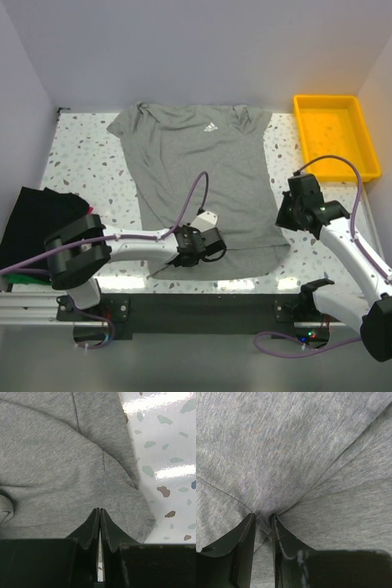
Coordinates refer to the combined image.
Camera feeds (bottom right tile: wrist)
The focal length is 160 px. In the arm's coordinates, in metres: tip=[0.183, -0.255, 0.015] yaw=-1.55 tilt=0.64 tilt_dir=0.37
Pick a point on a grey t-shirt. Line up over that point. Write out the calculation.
Grey t-shirt: at (273, 453)
Going straight down, the gripper lands at: (263, 517)
Offset right in the picture: about 0.010 m
Offset up in the picture: about 0.058 m
Picture right, in the arm's axes = (cos(yaw), sin(yaw)) = (cos(-1.55), sin(-1.55)) = (0.021, -1.000)
Picture up, in the arm's axes = (-sin(yaw), cos(yaw)) = (1.000, 0.021)
Move = offset right * picture right + offset up * picture up = 0.010 * (0.021, -1.000) + 0.058 * (1.000, 0.021) = (0.058, -0.009) m
Target = tip + move = (0.183, -0.255) + (0.058, -0.009) = (0.241, -0.264) m
Distance to move = sqrt(0.058^2 + (-0.009)^2) = 0.059 m
Lined up to begin with (within 0.02 m)? 0.059 >= 0.02, so no
